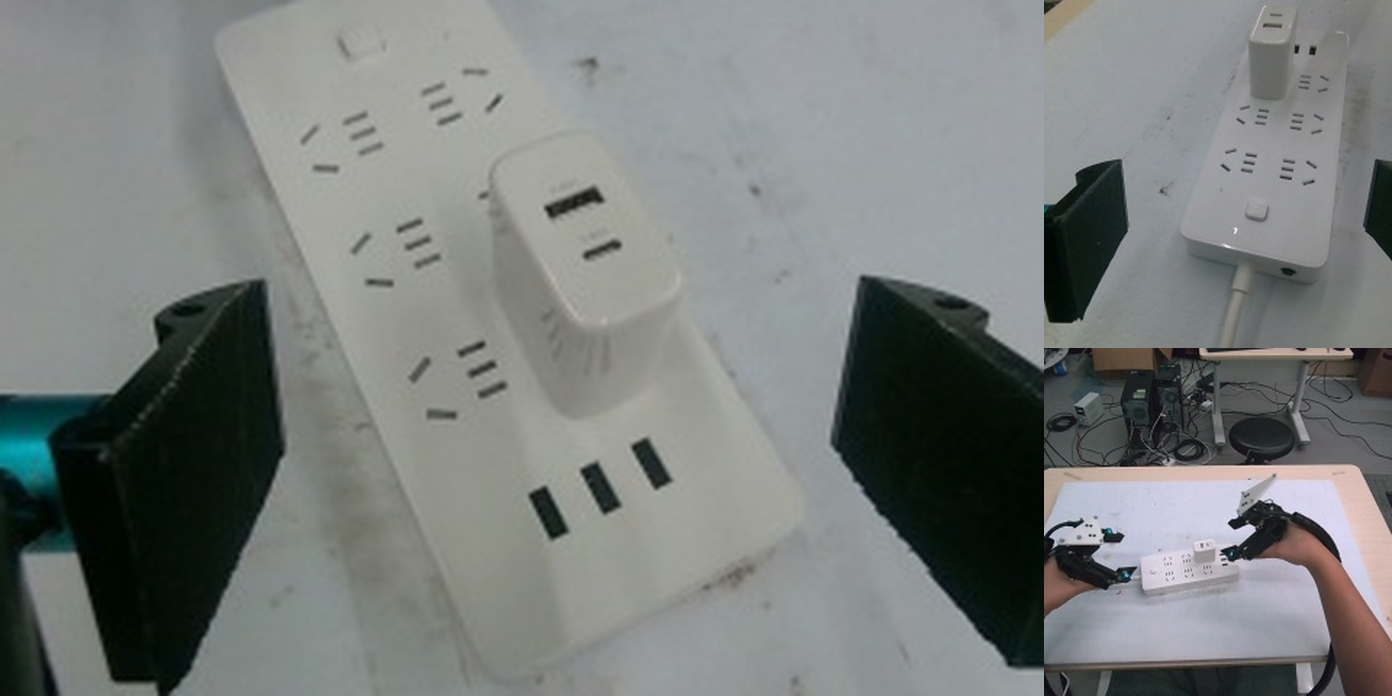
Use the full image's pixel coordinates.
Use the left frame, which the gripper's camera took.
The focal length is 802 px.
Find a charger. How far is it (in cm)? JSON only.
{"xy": [582, 273], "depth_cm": 16.0}
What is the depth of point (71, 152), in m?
0.27
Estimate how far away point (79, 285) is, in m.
0.25
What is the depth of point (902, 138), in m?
0.27
